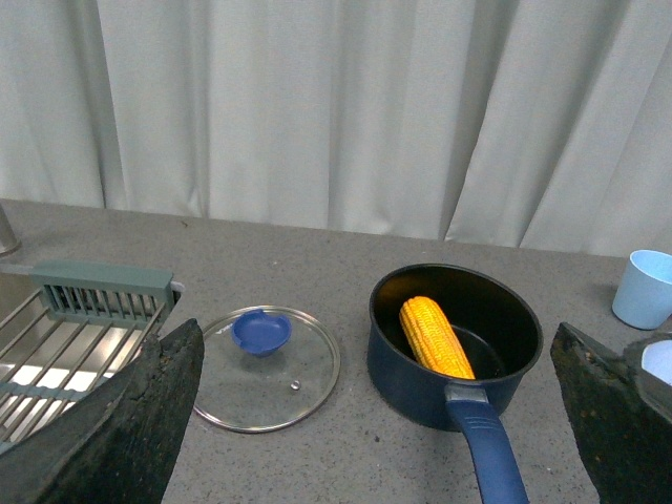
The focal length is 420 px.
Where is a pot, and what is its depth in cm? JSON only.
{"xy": [496, 326], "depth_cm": 48.0}
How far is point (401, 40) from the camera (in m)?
0.549
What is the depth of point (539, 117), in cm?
58.9
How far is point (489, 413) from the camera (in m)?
0.329
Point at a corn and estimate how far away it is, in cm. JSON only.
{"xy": [435, 343], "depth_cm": 41.7}
